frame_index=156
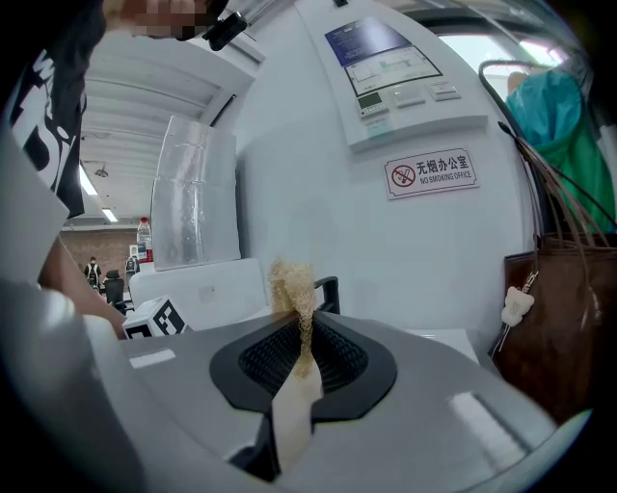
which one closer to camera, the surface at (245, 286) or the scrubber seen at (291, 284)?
The scrubber seen at (291, 284)
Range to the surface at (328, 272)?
475 mm
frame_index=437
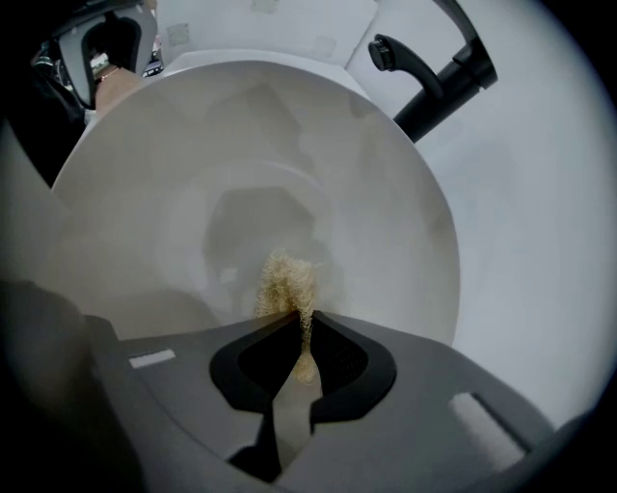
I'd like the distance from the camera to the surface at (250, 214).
124 mm
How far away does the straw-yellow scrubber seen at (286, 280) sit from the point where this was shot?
114 mm
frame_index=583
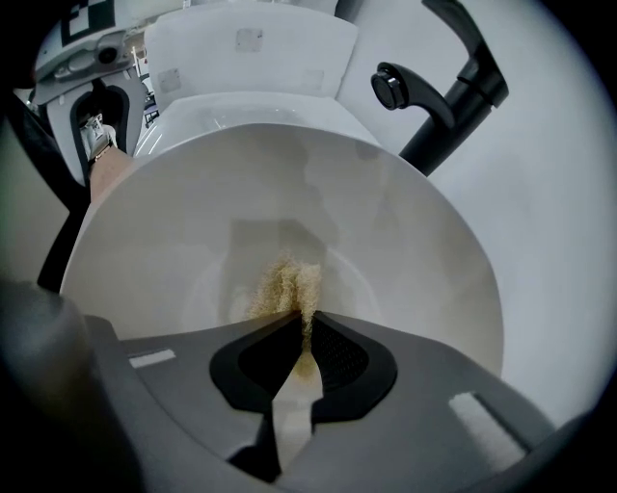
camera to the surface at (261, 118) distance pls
227 mm
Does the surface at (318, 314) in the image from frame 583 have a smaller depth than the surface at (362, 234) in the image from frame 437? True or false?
True
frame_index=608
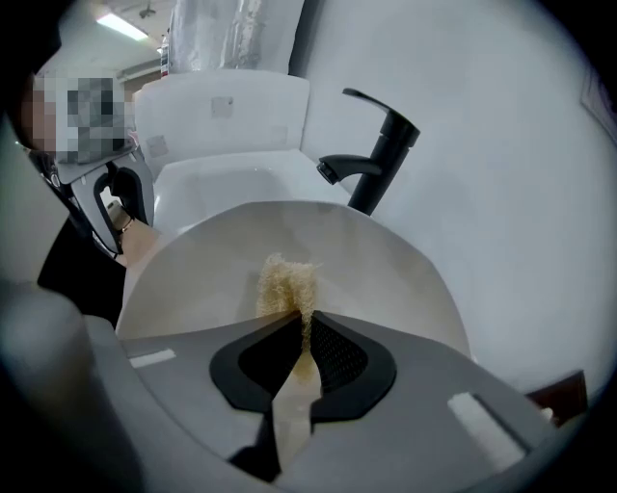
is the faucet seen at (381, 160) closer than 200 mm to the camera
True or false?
True
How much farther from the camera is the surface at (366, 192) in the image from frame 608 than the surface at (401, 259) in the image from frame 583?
60 mm
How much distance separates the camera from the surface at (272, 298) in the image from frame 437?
119 mm
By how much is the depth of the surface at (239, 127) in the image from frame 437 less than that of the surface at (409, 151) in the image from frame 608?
82 mm
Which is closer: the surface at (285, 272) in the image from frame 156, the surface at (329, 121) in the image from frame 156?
The surface at (285, 272) in the image from frame 156
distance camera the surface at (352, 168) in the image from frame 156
416 mm
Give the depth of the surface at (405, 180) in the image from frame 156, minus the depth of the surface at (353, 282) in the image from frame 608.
155 mm
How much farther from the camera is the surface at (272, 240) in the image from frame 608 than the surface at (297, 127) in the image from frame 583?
81 mm
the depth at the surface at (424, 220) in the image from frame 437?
113 mm
